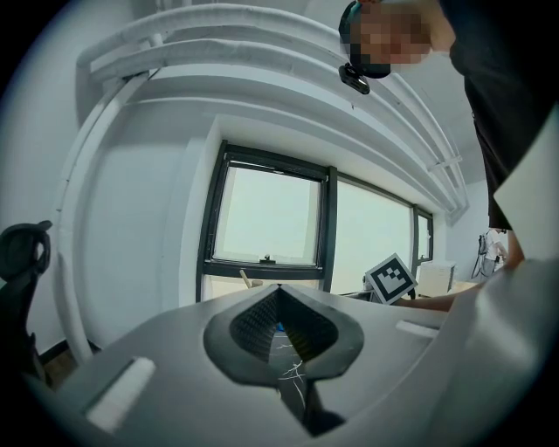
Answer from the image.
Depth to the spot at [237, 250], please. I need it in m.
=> 0.913 meters
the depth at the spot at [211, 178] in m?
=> 0.805 meters
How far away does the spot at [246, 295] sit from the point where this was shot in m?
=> 0.084 meters
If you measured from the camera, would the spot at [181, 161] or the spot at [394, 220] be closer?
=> the spot at [181, 161]
